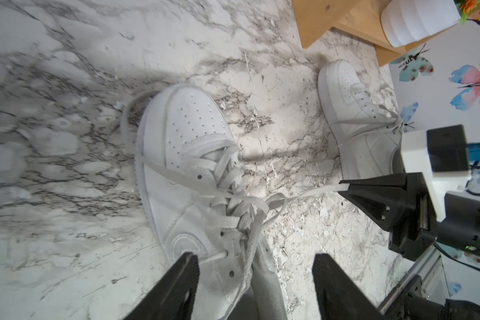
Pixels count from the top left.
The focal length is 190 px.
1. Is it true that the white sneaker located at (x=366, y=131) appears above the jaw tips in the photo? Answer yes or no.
yes
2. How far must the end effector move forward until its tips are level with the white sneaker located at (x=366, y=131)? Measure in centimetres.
around 26.1cm
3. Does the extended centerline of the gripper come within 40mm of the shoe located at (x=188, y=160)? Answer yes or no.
no
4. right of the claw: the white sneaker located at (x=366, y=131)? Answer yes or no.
yes
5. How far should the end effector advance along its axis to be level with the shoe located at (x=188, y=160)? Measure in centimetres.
around 8.9cm
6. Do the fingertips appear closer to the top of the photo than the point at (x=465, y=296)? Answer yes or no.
yes
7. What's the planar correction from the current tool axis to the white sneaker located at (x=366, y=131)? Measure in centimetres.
right 20.1cm / down 3.2cm
